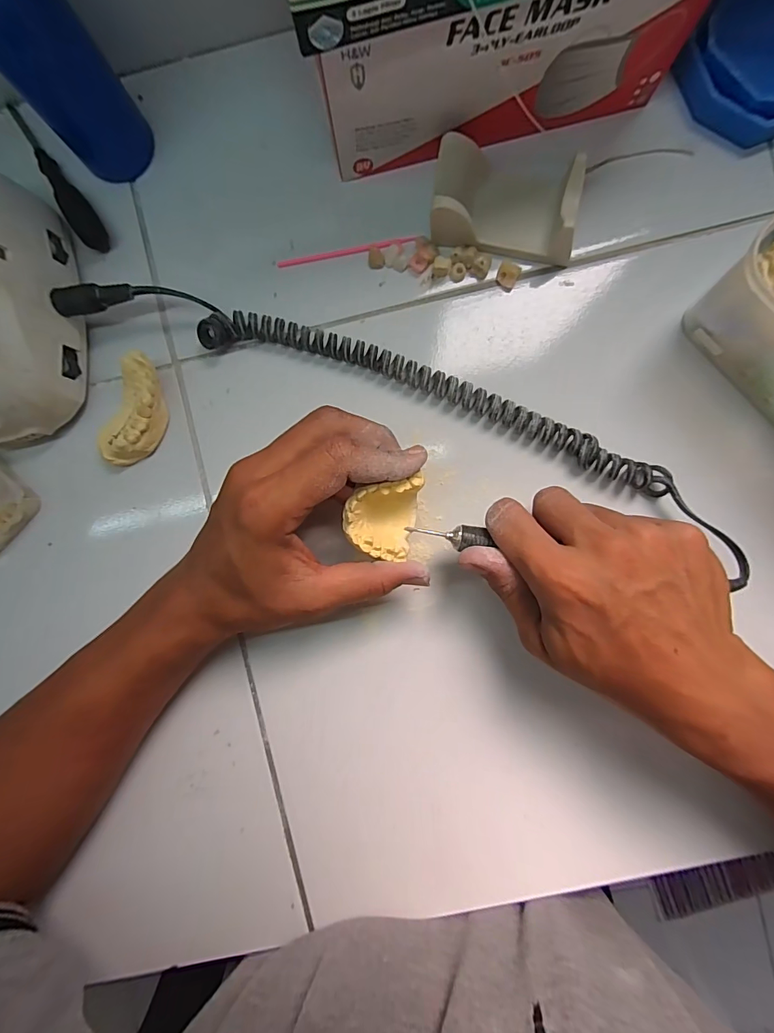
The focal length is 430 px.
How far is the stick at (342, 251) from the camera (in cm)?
27.4
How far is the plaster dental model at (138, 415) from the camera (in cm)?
27.8
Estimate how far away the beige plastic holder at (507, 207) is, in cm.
26.1
